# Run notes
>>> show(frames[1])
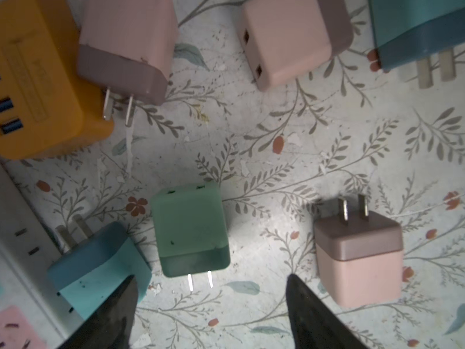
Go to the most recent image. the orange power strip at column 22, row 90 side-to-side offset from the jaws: left 9 cm
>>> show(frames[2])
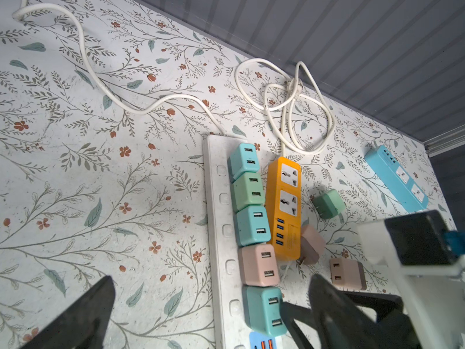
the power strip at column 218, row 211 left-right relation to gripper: right
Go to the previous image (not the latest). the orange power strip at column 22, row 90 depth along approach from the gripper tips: 4 cm
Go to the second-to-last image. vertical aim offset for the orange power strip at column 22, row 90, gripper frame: up 8 cm
